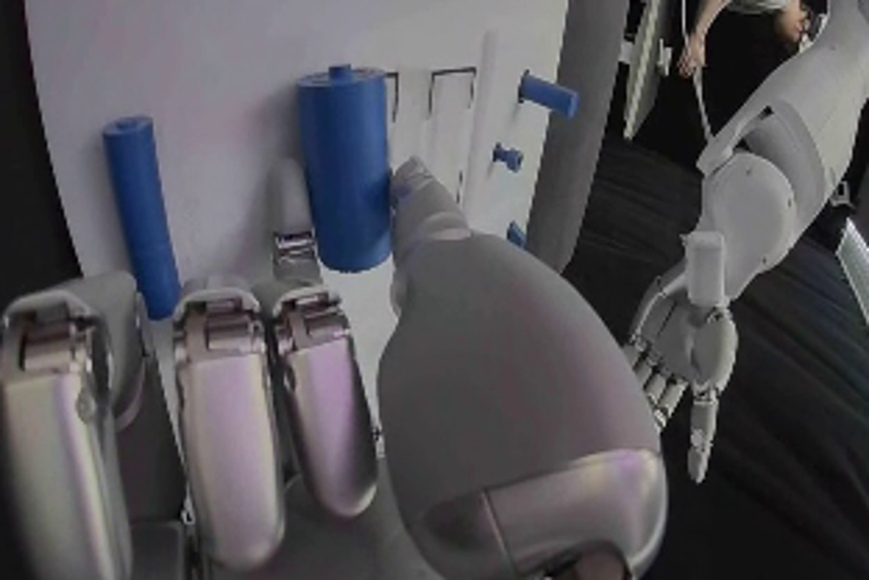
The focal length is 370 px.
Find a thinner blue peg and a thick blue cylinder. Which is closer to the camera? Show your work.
Thinner blue peg: pixel (140, 207), depth ≈ 8.9 cm
Thick blue cylinder: pixel (346, 163), depth ≈ 12.9 cm
Depths: 8.9 < 12.9
Closer to the camera: thinner blue peg
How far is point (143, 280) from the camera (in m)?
0.10
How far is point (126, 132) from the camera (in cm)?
8.1
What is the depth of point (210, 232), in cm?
12.6
